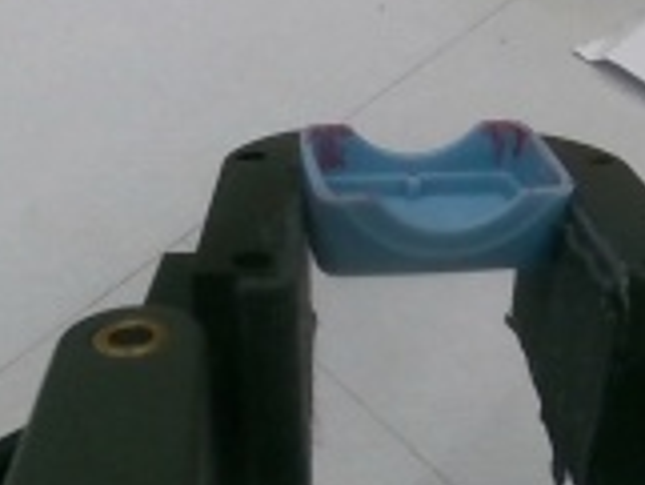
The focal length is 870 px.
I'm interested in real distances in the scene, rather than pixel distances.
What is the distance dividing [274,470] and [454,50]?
0.154m

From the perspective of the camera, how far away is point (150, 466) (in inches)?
2.47

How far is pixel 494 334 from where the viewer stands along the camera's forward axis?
6.58 inches

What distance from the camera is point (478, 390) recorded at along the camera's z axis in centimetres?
16.1

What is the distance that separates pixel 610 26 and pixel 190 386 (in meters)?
0.181

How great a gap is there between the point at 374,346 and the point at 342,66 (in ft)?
0.259

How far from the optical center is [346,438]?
15.7cm

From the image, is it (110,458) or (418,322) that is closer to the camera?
(110,458)

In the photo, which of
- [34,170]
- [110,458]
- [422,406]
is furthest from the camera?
[34,170]

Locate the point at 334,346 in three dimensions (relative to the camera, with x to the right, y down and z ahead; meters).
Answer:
(0.003, 0.020, 0.168)

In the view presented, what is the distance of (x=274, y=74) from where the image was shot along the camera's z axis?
0.703ft

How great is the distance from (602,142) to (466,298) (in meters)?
0.053

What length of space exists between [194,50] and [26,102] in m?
0.042

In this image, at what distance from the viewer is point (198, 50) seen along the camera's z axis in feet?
0.725

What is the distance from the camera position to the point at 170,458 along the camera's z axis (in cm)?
6.3

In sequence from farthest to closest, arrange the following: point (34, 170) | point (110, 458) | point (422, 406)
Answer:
point (34, 170) > point (422, 406) > point (110, 458)

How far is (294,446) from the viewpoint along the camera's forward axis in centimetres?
8.4

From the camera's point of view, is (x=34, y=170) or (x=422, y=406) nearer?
(x=422, y=406)

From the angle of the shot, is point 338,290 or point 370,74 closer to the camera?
point 338,290

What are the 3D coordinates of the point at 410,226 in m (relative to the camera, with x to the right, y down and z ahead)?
(0.008, -0.001, 0.080)

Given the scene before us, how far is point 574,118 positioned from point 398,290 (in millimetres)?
63

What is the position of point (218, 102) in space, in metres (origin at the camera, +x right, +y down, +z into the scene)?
(-0.024, -0.033, 0.210)

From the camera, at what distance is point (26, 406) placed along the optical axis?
0.539 feet
